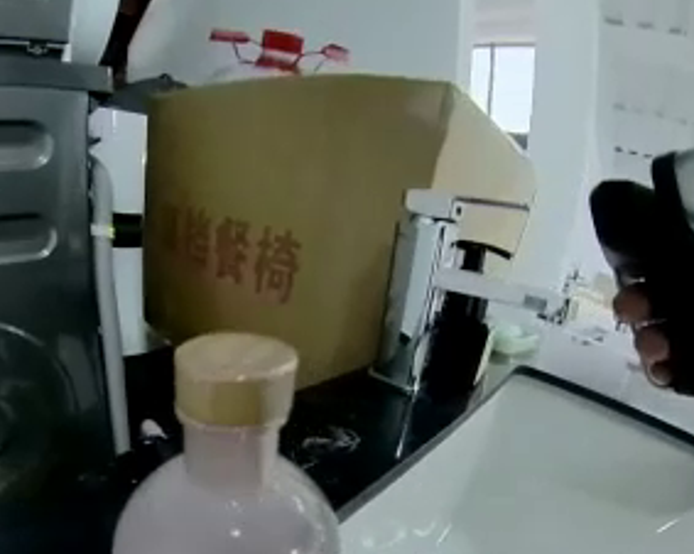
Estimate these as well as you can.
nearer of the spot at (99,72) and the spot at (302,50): spot at (99,72)
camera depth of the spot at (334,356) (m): 0.43
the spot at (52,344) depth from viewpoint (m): 0.32
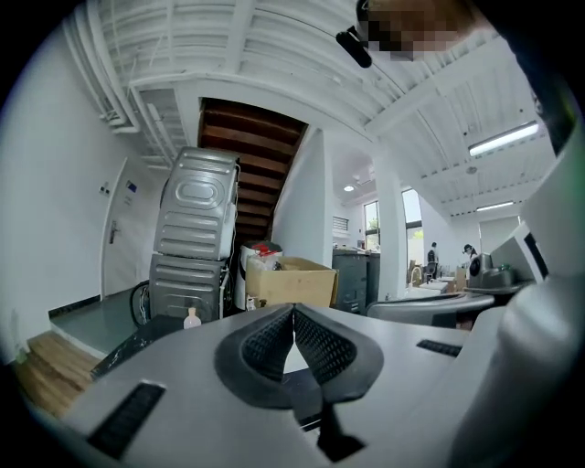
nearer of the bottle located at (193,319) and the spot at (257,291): bottle located at (193,319)
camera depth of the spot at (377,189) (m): 1.56
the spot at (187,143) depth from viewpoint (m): 1.46
